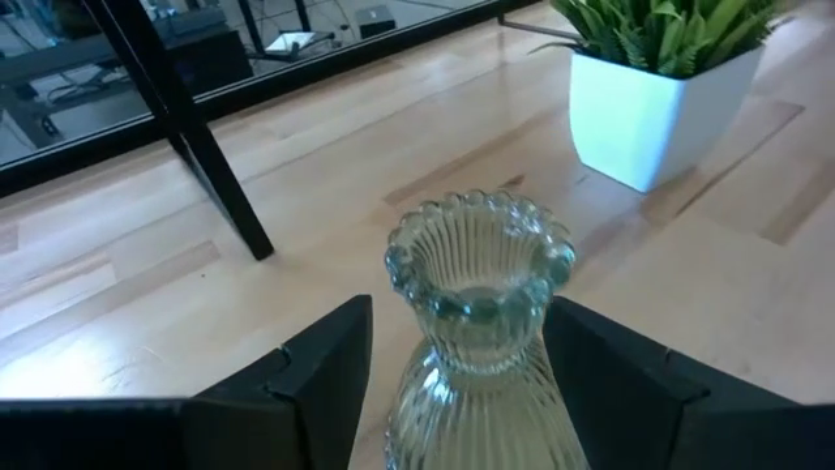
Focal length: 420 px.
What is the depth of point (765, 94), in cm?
30.2
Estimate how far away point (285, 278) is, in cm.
20.9
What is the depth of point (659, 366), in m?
0.068
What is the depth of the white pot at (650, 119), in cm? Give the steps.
Real size: about 8.4 cm
Edges: (571, 124), (732, 118)
Size in the image = sqrt((732 - 571)^2 + (124 - 118)^2) = 161 px
Depth = focal length * real size / size in the image = 420 * 8.4 / 161 = 21.9 cm
